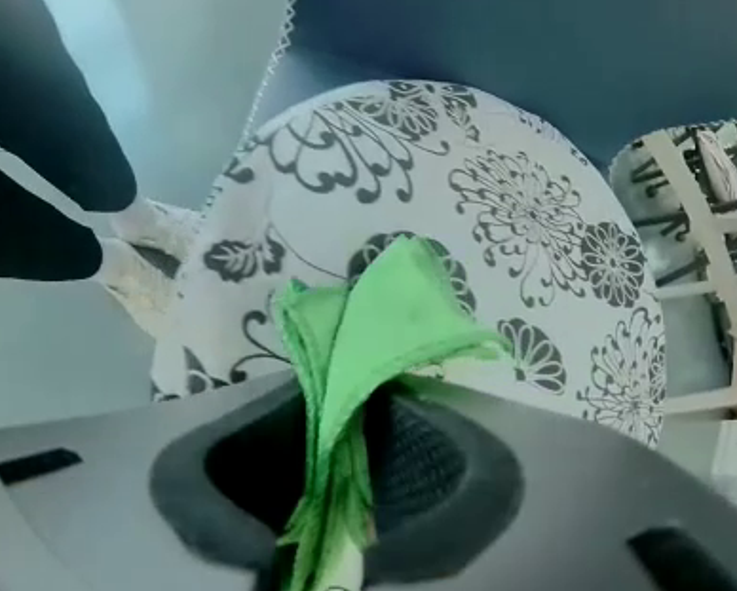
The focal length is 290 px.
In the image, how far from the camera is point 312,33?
0.144 metres

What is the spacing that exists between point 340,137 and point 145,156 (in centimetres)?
77.6

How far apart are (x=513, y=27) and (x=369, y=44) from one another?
4.08 inches

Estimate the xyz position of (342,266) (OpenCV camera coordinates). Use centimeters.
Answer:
(-1.2, -1.3, 13.1)

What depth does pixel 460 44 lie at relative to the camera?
148mm

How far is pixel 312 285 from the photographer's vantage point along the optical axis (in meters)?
0.126

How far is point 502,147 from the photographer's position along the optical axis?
0.184 metres

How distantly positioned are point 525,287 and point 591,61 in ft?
0.594

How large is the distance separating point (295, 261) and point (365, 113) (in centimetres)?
9.4

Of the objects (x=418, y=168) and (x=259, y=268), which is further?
(x=418, y=168)

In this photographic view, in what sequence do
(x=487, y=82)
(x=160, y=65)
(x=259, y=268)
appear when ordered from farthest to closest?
(x=160, y=65), (x=487, y=82), (x=259, y=268)

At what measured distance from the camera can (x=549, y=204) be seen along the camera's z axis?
193mm

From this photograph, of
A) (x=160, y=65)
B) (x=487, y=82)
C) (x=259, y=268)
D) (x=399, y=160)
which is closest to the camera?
(x=259, y=268)

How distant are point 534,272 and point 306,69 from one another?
21.4 cm

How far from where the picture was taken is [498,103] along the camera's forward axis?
18.5cm

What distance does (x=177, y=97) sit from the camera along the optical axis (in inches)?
23.21

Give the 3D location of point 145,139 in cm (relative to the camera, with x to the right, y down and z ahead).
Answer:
(-61.5, -39.9, 57.0)

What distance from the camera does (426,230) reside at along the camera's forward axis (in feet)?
0.498

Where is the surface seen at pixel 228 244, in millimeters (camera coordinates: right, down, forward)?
(-60, -20, 112)

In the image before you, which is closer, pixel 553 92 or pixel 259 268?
pixel 259 268

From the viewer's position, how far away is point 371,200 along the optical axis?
137 millimetres

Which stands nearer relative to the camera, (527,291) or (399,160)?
(399,160)

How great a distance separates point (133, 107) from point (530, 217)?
1.000 meters
